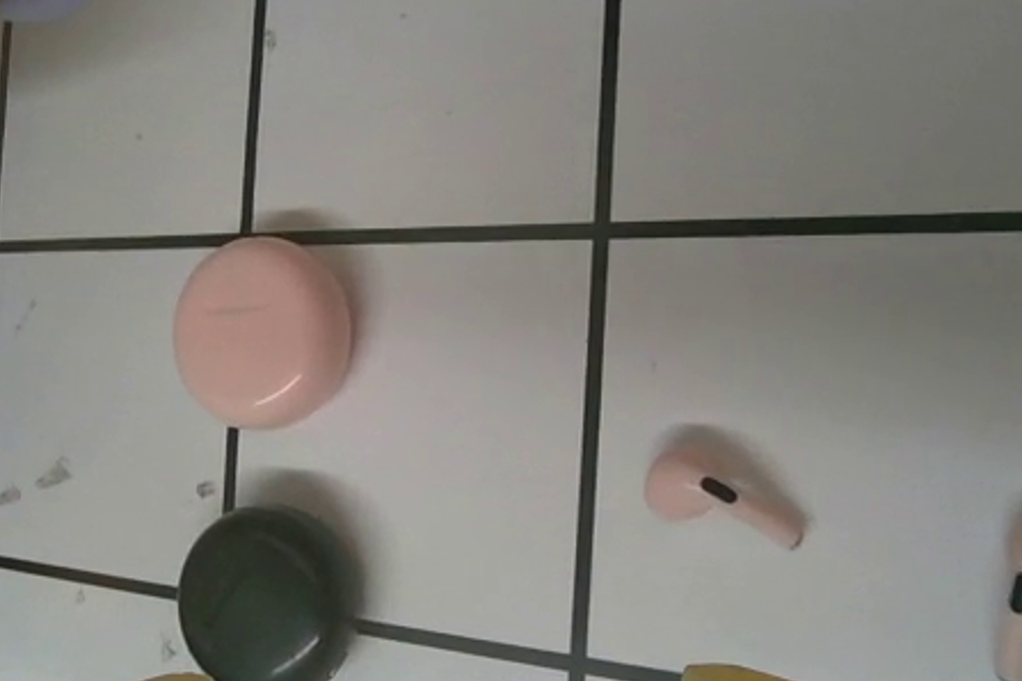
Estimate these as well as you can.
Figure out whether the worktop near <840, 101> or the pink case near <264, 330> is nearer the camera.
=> The worktop is closest.
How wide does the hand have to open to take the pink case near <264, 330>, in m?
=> 0.049 m or so.
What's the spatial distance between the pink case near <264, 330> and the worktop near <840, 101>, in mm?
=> Around 140 mm, point to point.
